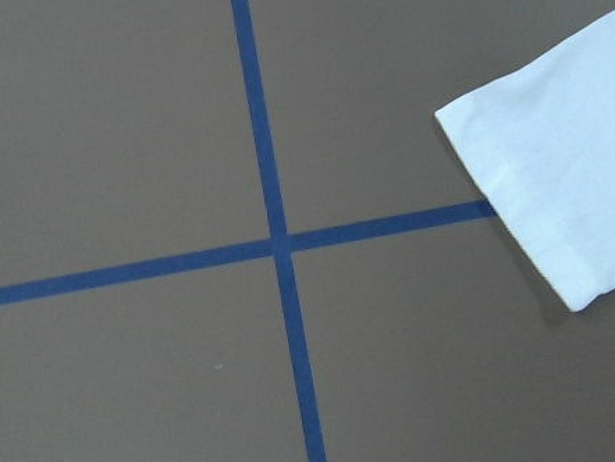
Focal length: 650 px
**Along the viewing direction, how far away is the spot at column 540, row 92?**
14.5 inches

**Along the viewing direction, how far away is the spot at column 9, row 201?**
14.3 inches

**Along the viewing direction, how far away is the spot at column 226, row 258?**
14.3 inches

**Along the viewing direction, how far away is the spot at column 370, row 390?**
14.3 inches

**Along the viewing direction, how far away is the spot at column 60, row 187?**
14.3 inches

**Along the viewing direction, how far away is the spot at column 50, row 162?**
14.3 inches

